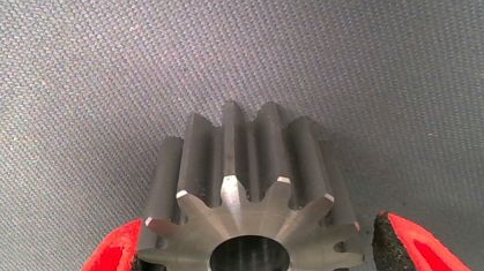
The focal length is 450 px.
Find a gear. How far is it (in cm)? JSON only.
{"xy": [251, 223], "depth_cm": 7.7}
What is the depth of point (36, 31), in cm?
8.5
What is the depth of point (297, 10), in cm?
8.3
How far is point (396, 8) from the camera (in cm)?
8.2
